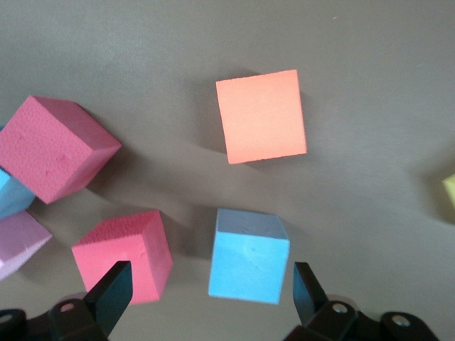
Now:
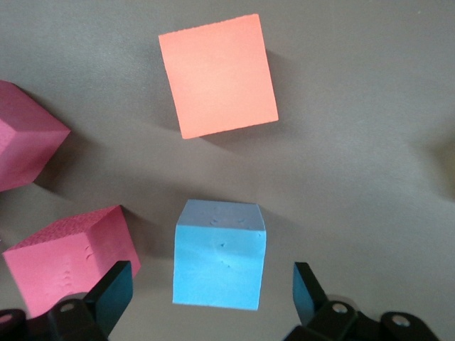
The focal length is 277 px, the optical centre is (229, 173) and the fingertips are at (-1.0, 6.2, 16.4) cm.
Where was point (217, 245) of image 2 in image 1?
[249, 250]
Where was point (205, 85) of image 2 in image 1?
[250, 123]
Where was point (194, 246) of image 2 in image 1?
[230, 249]
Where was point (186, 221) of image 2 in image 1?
[224, 228]
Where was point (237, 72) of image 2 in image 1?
[276, 114]
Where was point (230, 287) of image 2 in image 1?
[257, 284]
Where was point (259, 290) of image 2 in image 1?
[280, 288]
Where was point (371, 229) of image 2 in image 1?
[370, 240]
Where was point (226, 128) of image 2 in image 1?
[264, 157]
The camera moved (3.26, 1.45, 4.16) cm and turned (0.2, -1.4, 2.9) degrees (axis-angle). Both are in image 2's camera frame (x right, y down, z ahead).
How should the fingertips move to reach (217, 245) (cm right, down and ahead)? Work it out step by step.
Match in image 1: (249, 250)
Lens distortion: small
With the camera's turn undone = (249, 250) rotated by (-0.2, 1.4, -2.9) degrees = (260, 250)
Shift in x = 260 - 217 = 43 px
Pixels from centre = 260 - 229 = 31 px
Depth = (focal length * move right - pixels from centre * move ahead) / shift = (277 * 3.26 - 31 * 4.16) / 43 = (903.02 - 128.96) / 43 = 774.06 / 43 = 18.0 cm
Right of the camera = (x - centre x) * depth / focal length = (217 - 229) * 18.0 / 277 = -0.8 cm
Down from the camera = (y - centre y) * depth / focal length = (245 - 173) * 18.0 / 277 = 4.7 cm
From the fingertips = (right, down, depth) - fingertips = (-0.8, 4.7, 18.0) - (-1.0, 6.2, 16.4) = (0.2, -1.5, 1.6) cm
Is that point where the fingertips would close? no
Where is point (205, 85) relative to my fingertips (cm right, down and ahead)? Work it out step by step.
Match in image 1: (250, 123)
Lens distortion: small
With the camera's turn undone = (250, 123) rotated by (-0.2, 1.4, -2.9) degrees = (254, 123)
Shift in x = 254 - 205 = 49 px
Pixels from centre = 254 - 229 = 25 px
Depth = (focal length * move right - pixels from centre * move ahead) / shift = (277 * 3.26 - 25 * 4.16) / 49 = (903.02 - 104) / 49 = 799.02 / 49 = 16.3 cm
Right of the camera = (x - centre x) * depth / focal length = (205 - 229) * 16.3 / 277 = -1.4 cm
Down from the camera = (y - centre y) * depth / focal length = (85 - 173) * 16.3 / 277 = -5.2 cm
From the fingertips = (right, down, depth) - fingertips = (-1.4, -5.2, 16.3) - (-1.0, 6.2, 16.4) = (-0.4, -11.4, -0.1) cm
Is that point where the fingertips would close? no
